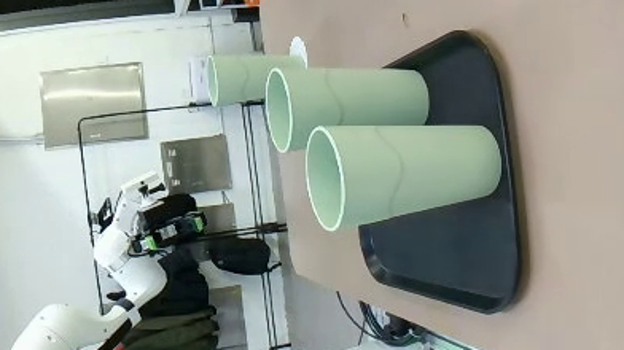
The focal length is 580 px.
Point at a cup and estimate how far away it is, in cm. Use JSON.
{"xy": [370, 174], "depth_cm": 43.5}
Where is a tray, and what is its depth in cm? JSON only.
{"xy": [454, 253], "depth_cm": 57.4}
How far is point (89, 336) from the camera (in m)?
1.112
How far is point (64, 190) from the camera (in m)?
4.103
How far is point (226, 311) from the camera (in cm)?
435.7
